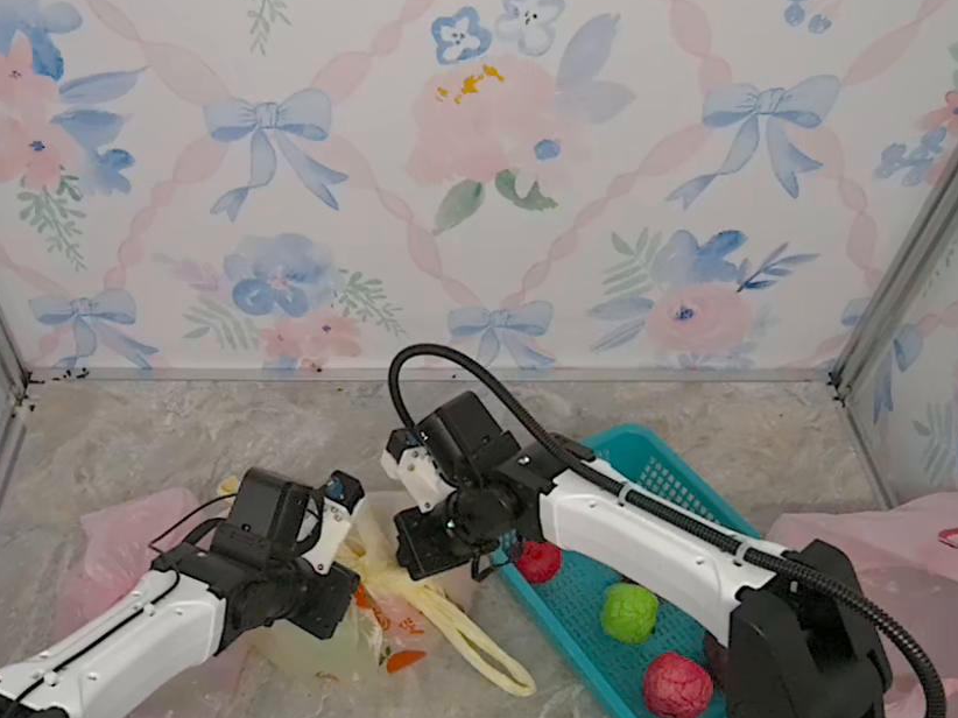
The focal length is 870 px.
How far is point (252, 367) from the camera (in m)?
1.271
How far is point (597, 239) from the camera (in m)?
1.107
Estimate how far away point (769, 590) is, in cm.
55.2
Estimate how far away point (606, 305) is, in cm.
118.6
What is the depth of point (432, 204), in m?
1.070
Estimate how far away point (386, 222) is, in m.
1.084
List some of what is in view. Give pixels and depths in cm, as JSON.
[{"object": "pink crinkled toy ball", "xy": [677, 687], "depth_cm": 87.6}, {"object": "green crinkled toy vegetable", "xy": [631, 613], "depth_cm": 93.2}, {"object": "middle pink plastic bag", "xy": [113, 542], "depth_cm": 85.6}]
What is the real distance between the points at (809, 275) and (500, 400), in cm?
66.9
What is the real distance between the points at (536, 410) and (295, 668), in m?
0.493
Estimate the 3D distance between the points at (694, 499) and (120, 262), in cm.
77.1
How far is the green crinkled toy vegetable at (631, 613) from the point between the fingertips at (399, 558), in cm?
25.5
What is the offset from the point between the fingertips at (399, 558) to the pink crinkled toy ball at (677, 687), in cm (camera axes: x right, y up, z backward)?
27.9, -12.3, 5.6
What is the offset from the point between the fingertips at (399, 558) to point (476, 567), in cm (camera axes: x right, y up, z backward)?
7.1, 0.4, 10.9
